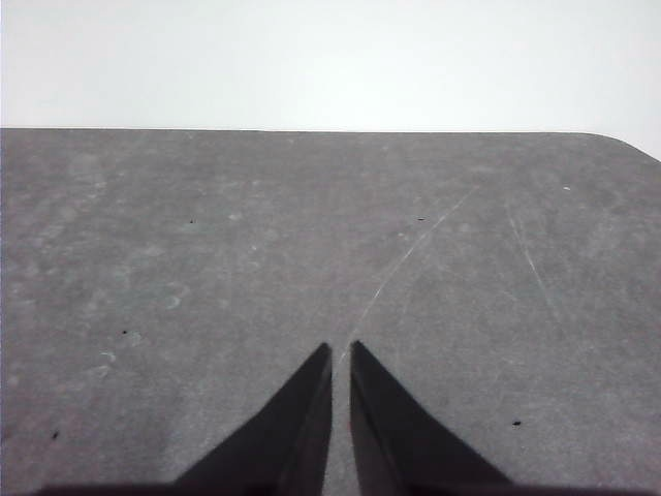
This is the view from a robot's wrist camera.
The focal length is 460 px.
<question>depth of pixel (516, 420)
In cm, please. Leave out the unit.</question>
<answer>26.8</answer>
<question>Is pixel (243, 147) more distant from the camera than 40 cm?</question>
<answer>yes</answer>
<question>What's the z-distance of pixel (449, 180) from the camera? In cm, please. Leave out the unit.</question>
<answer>56.8</answer>
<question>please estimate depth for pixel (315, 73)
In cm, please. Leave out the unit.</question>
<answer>65.0</answer>
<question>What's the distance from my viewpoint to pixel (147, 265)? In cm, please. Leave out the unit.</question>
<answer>38.5</answer>
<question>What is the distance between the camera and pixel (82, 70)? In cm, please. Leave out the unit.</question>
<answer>63.0</answer>
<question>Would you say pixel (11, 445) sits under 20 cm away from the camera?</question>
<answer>no</answer>
